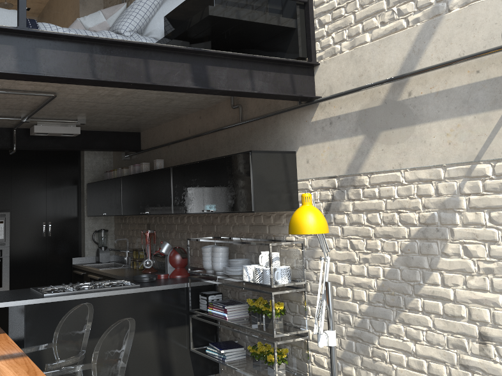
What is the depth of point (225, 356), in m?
4.455
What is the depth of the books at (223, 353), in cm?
447.1
